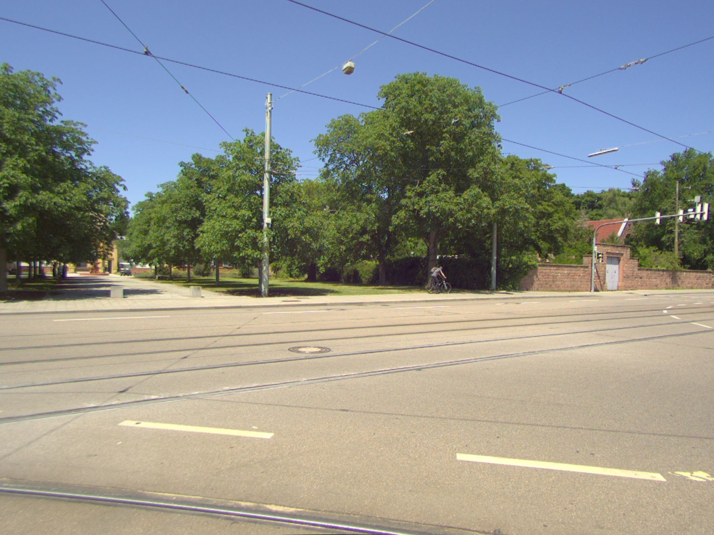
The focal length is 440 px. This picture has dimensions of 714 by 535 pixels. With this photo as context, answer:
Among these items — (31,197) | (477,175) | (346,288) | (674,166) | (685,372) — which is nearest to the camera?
(685,372)

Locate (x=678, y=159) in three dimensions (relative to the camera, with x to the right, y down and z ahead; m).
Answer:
(51.05, -16.58, 72.54)

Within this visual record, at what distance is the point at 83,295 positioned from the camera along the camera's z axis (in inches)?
641

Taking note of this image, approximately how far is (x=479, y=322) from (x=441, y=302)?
637 cm

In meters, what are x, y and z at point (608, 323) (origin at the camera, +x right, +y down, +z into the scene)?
(7.00, 1.49, 12.60)

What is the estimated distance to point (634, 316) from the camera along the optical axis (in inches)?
572

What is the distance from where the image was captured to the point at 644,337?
9904mm

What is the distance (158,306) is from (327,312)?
5224 millimetres

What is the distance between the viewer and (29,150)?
16.7 m

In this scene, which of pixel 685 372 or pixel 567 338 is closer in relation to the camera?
pixel 685 372

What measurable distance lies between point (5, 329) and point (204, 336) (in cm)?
403

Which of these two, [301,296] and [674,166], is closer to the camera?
[301,296]

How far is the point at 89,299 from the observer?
48.9ft

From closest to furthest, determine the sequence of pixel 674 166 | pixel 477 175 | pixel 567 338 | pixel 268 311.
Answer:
pixel 567 338 → pixel 268 311 → pixel 477 175 → pixel 674 166

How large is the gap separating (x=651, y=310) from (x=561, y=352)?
11922 millimetres

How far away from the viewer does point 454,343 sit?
8.42m

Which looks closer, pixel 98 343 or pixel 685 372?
pixel 685 372

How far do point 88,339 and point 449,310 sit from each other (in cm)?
1060

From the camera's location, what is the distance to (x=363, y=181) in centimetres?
3593

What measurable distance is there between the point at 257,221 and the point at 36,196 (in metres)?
10.0

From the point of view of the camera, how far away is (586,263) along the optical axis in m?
37.2

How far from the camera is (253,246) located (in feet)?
72.6

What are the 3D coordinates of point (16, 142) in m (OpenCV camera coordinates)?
(-13.18, -4.66, 16.47)
